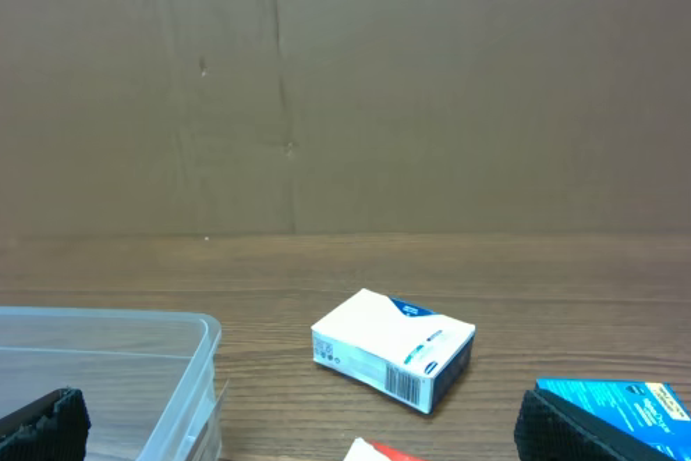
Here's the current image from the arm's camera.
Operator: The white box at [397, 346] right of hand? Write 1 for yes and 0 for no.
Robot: 1
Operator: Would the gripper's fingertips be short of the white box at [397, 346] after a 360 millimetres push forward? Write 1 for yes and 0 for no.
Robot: 0
